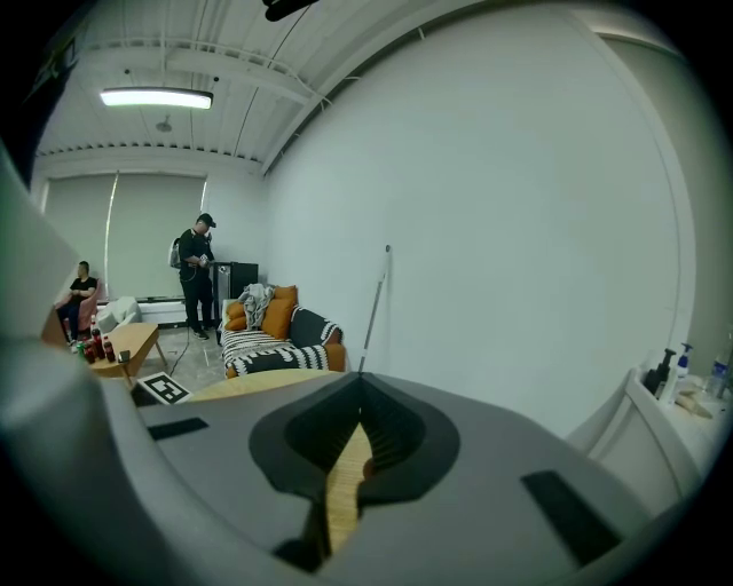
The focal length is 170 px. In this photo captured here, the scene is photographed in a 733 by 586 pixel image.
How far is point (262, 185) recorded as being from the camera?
2518mm

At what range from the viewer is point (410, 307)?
2.399ft

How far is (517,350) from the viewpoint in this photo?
1.438 ft

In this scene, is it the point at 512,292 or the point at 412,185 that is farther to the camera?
the point at 412,185

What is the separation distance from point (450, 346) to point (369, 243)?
62.1 cm

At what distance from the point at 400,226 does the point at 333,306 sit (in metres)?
0.673

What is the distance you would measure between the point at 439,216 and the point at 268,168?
128.20 inches

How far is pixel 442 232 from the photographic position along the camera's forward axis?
61.2 centimetres

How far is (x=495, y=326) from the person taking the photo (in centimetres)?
49.2

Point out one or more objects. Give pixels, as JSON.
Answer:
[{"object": "seated person", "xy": [79, 295]}, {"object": "tabletop", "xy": [343, 482]}, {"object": "standing person", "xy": [196, 275]}]

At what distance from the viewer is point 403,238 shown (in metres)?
0.738

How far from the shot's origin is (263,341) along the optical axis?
1.250m

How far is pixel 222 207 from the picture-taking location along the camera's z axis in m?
2.185

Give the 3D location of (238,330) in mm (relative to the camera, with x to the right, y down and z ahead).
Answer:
(-1200, 372, 1401)

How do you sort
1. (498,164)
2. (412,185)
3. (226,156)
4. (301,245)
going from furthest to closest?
(226,156) > (301,245) > (412,185) > (498,164)

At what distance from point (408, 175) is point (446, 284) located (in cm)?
52.0

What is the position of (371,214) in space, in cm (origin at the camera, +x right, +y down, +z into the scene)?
(3.0, -40.1, 86.5)

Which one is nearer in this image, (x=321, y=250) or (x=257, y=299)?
(x=321, y=250)
